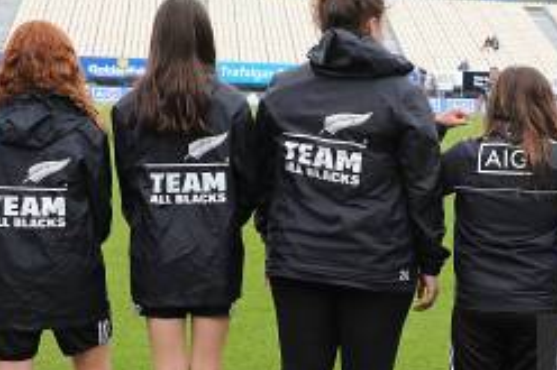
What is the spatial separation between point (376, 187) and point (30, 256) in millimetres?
1299

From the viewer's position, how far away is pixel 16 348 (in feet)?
14.4

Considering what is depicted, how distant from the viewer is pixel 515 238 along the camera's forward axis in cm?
407

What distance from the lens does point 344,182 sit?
4.16 metres

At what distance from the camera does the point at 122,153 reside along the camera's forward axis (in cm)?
446

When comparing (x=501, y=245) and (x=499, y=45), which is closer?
(x=501, y=245)

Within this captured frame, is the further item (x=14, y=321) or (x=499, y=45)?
(x=499, y=45)

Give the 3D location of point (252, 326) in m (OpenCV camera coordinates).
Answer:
(-0.18, 0.99, 8.01)

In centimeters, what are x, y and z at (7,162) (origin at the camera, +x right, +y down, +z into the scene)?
(-98, -8, 434)

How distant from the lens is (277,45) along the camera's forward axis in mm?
58723

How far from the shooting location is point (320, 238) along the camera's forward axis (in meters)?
4.15

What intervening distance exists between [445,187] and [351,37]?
0.65 metres

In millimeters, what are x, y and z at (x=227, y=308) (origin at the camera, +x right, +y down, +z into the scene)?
(-192, 476, 4429)

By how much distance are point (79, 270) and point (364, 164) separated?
3.76ft

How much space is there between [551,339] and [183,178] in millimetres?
1497

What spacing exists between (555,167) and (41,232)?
1900 millimetres

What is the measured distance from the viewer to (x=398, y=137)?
412 centimetres

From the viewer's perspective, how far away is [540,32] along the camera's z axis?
62.2 m

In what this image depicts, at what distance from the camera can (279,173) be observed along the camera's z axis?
14.2 ft

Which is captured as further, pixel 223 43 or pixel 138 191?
pixel 223 43

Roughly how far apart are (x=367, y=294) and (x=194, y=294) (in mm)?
660
